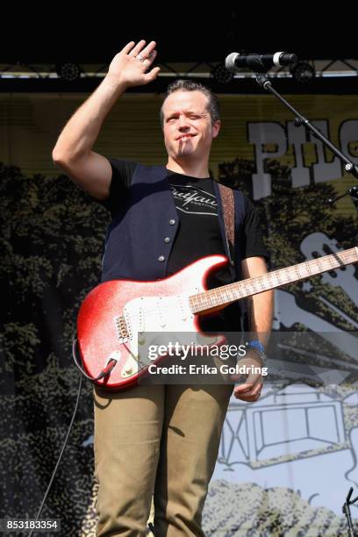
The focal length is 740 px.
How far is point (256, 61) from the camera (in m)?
2.742
